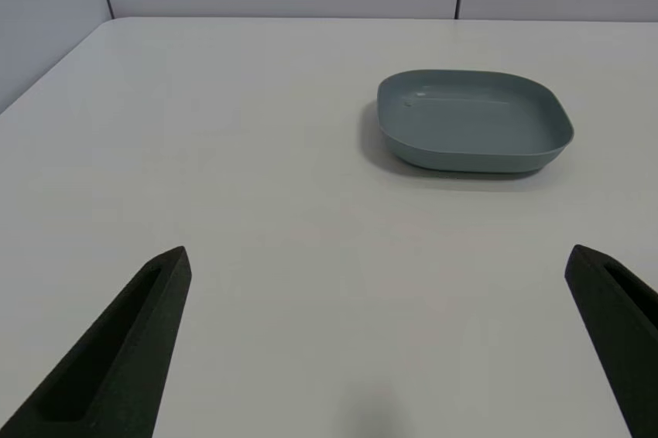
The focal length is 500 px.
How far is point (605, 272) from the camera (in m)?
0.106
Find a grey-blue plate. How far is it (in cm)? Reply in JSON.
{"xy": [474, 118], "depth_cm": 38.9}
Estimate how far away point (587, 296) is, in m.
0.112
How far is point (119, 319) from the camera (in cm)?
9.4
